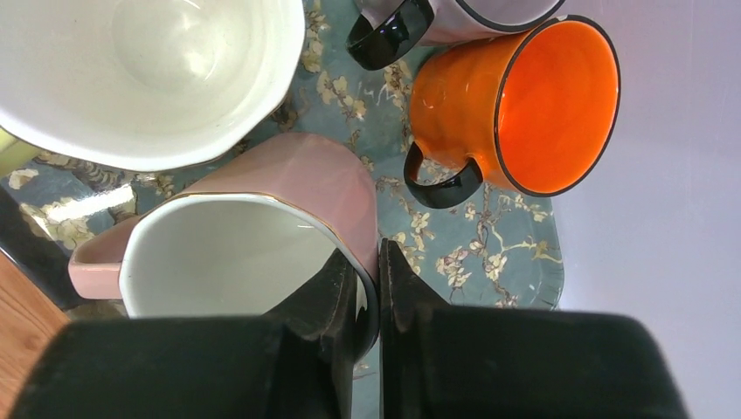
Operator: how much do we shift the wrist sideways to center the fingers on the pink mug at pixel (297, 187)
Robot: left 1.5 cm
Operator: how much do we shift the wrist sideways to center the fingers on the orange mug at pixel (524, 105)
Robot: right 10.9 cm
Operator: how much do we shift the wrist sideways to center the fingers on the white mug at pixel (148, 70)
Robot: left 9.6 cm
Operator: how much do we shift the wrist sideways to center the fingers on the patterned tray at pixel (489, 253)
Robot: right 10.8 cm
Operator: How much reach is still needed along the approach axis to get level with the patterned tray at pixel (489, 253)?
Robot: 8.9 cm
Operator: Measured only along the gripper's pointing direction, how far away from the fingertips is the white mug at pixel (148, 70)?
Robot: 7.8 cm
